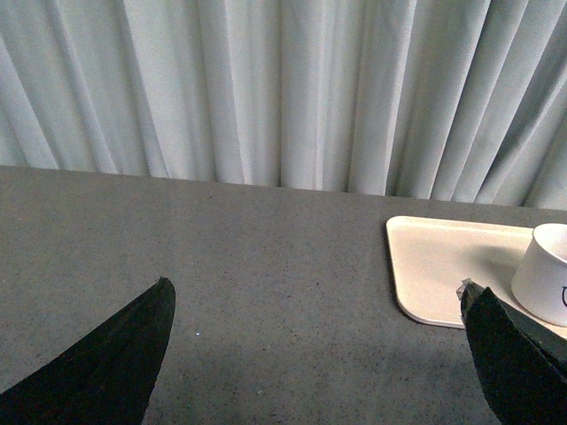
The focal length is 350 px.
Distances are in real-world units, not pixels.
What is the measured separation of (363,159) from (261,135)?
0.632 ft

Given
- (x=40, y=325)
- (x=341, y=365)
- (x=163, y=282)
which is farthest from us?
(x=40, y=325)

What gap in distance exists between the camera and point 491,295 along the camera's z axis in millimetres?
91

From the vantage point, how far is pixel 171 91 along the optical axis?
62.3 cm

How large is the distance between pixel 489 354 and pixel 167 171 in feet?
2.281

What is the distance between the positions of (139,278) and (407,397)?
34.3 centimetres

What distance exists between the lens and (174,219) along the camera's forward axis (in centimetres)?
59.2

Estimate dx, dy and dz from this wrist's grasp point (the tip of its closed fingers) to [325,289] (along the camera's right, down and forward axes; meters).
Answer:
(0.045, 0.070, 0.347)

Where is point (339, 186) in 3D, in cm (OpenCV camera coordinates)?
(11.2, -6.2, 70.2)

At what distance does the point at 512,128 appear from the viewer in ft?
1.892

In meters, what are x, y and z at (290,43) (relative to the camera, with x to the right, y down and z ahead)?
(0.011, -0.269, 0.545)

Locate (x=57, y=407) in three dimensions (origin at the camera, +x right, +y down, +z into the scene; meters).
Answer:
(-0.037, 0.031, 0.058)

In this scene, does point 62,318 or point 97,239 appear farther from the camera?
point 97,239

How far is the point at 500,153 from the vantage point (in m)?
0.605

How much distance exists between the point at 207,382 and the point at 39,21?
628 millimetres

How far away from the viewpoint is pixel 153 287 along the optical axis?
9.3cm

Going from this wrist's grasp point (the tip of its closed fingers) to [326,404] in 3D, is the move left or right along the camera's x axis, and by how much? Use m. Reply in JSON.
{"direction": "right", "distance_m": 0.030}

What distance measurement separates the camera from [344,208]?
637 millimetres

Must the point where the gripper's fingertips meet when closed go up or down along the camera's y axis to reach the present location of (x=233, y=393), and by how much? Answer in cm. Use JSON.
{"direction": "down", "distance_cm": 14.0}

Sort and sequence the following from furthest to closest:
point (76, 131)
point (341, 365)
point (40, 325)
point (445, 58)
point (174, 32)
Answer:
point (76, 131) → point (174, 32) → point (445, 58) → point (40, 325) → point (341, 365)

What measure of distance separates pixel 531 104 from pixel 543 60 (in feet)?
0.210

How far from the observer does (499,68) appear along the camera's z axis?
1.658 ft

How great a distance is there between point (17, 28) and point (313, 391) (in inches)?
28.11

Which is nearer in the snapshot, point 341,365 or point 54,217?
point 341,365

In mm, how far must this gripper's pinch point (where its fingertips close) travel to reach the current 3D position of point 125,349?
51

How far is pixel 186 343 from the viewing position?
0.370m
